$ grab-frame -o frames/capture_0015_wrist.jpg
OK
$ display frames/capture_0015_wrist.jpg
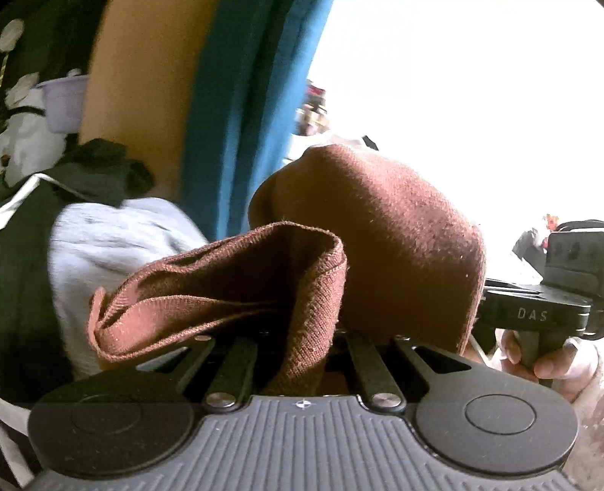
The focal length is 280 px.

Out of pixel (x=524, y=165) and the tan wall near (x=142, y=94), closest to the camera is the tan wall near (x=142, y=94).
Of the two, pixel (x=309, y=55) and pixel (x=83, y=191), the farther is pixel (x=309, y=55).
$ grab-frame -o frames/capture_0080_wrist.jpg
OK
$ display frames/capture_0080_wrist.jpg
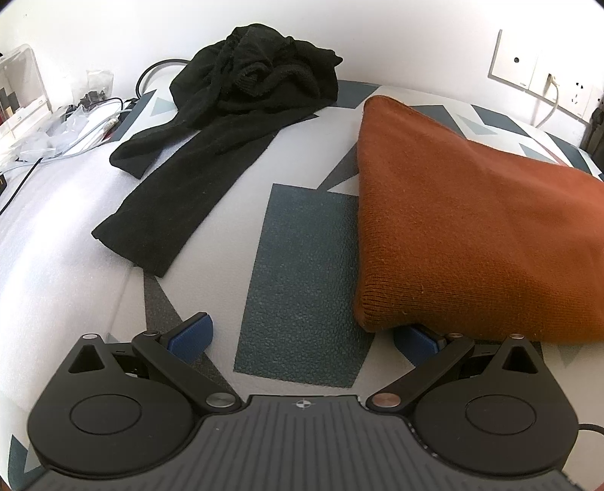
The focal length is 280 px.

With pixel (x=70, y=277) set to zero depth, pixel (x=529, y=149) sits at 13 cm.
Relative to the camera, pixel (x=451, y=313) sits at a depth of 12 cm.
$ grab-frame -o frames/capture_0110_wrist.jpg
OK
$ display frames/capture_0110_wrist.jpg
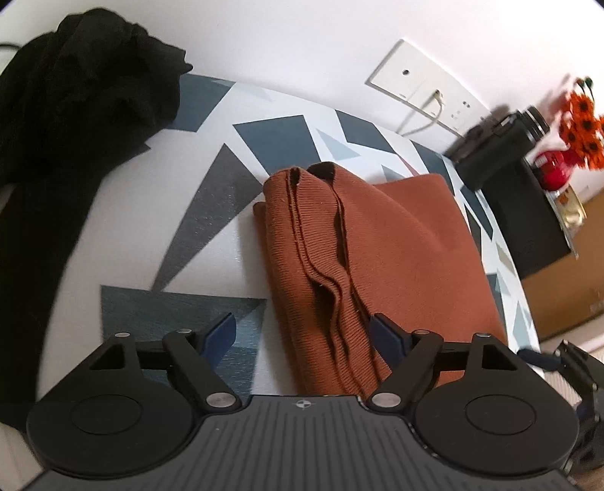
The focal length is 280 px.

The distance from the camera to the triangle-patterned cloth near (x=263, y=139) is 30 cm.
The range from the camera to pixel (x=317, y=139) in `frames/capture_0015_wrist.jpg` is 94 cm.
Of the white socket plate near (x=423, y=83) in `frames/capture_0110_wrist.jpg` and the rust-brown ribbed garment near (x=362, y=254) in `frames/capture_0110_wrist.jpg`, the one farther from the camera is the white socket plate.
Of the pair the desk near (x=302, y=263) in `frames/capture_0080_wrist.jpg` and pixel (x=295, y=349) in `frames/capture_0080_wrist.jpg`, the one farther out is the desk near (x=302, y=263) in `frames/capture_0080_wrist.jpg`.
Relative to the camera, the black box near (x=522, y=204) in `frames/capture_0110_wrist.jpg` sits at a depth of 53 cm.
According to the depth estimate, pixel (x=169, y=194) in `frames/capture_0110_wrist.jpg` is 21 cm from the camera.
